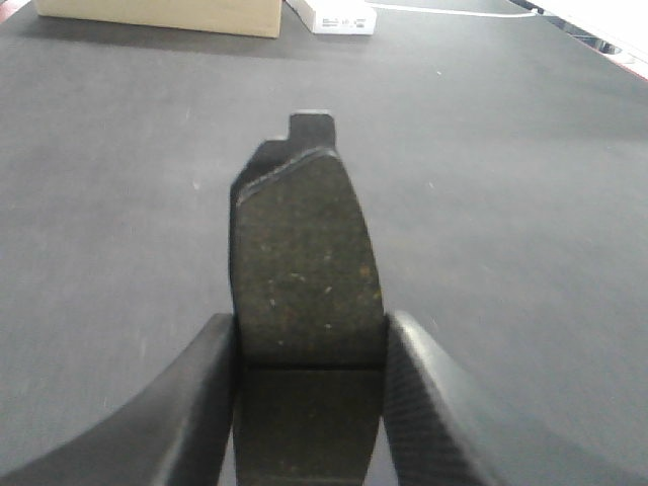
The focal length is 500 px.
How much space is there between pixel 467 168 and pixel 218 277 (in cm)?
37.2

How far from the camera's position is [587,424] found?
35.9 centimetres

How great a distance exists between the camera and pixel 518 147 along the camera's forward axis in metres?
0.716

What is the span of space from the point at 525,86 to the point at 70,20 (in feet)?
2.836

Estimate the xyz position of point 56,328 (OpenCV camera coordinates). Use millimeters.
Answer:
(-191, 81, 378)

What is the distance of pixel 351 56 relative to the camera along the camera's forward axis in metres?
0.968

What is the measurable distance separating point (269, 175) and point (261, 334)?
36mm

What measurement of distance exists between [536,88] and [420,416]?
963 mm

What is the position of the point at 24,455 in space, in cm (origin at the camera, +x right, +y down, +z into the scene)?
(-17.2, 14.1, 30.2)

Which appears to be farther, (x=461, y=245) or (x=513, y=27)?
(x=513, y=27)

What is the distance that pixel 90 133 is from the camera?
620mm

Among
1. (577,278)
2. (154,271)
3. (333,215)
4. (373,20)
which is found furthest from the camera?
(373,20)

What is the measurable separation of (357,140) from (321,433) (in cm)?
58.7

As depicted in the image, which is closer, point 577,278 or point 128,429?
point 128,429

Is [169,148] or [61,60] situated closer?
[169,148]

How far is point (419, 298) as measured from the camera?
0.444 metres

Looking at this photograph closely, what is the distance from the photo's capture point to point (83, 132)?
62.0 cm

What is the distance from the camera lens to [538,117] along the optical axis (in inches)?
31.89

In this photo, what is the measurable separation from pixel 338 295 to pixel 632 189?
0.674 m

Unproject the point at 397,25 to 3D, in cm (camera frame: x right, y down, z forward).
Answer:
(20.2, -45.8, 117.9)

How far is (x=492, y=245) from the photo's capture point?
0.518 meters

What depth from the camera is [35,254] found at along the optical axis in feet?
1.436

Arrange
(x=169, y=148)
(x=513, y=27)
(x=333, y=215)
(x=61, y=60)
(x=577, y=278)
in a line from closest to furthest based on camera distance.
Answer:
(x=333, y=215) < (x=577, y=278) < (x=169, y=148) < (x=61, y=60) < (x=513, y=27)
